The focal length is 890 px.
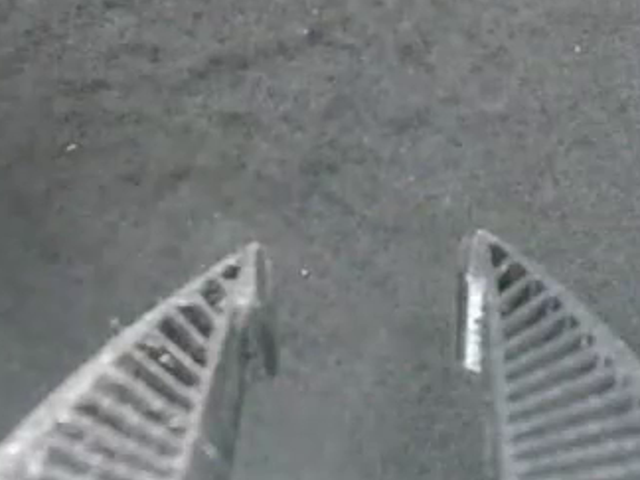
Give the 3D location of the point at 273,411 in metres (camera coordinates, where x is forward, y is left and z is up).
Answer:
(0.164, 0.008, -0.030)

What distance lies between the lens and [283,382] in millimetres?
165

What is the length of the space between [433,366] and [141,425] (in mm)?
80

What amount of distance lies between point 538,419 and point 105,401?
4.7 centimetres

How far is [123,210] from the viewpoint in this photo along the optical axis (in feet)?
0.562

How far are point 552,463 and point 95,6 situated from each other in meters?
0.133

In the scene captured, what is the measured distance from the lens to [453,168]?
0.179 metres

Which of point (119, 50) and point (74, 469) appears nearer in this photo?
point (74, 469)

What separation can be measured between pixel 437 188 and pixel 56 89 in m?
0.078

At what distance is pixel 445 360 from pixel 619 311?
0.036 meters

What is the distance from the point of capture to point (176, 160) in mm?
175

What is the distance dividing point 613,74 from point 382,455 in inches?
3.65

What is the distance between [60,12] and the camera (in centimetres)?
18.1

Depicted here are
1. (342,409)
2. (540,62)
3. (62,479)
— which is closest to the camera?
(62,479)

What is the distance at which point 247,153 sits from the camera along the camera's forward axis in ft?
0.578

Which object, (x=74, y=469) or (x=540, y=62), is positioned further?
(x=540, y=62)

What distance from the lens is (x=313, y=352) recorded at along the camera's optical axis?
16.7 centimetres

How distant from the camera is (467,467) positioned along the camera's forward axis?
164mm

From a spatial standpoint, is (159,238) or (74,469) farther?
(159,238)

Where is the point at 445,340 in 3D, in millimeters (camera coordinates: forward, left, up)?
(169, -23, -19)

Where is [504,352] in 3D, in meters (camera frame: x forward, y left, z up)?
(0.109, -0.022, -0.013)

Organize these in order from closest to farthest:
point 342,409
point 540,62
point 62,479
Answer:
point 62,479 → point 342,409 → point 540,62

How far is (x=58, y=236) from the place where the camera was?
169 mm
